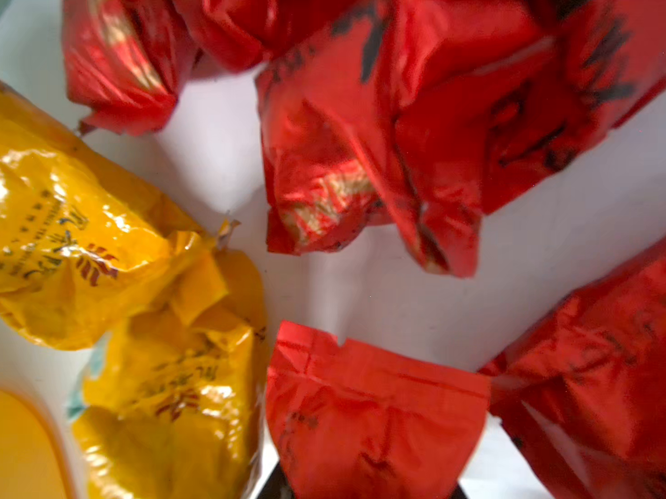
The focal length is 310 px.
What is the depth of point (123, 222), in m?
0.096
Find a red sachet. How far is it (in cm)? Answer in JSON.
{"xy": [417, 422], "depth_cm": 6.2}
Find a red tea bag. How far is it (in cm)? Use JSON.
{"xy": [129, 47], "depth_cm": 7.4}
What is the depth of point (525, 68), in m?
0.054
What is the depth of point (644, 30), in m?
0.048
